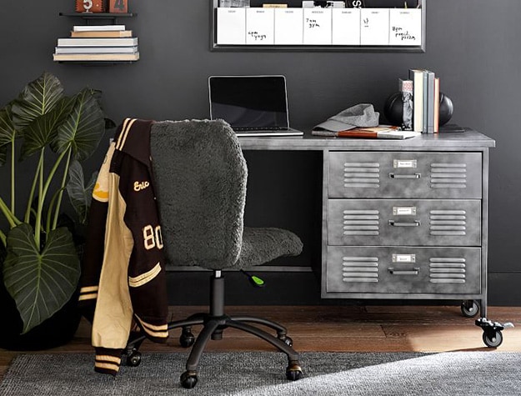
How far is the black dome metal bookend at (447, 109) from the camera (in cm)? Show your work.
Endpoints: (442, 92), (441, 126)
Real size ≈ 14.0 cm
Size in the image = √((442 - 441)² + (126 - 92)²) = 34 px
Focal length ≈ 910 px
Depth = focal length × real size / size in the image = 910 × 14.0 / 34 = 374.7 cm
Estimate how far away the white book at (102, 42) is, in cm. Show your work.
Endpoints: (56, 42), (137, 42)
Real size ≈ 33.0 cm
Size in the image = 137 - 56 = 81 px
Depth = focal length × real size / size in the image = 910 × 33.0 / 81 = 370.7 cm
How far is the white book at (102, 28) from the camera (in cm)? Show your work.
Endpoints: (72, 29), (125, 27)
Real size ≈ 21.4 cm
Size in the image = √((125 - 72)² + (29 - 27)²) = 53 px
Depth = focal length × real size / size in the image = 910 × 21.4 / 53 = 367.4 cm
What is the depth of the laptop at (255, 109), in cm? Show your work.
Endpoints: (208, 78), (303, 134)
Real size ≈ 45.1 cm
Size in the image = √((303 - 208)² + (134 - 78)²) = 110 px
Depth = focal length × real size / size in the image = 910 × 45.1 / 110 = 373.1 cm
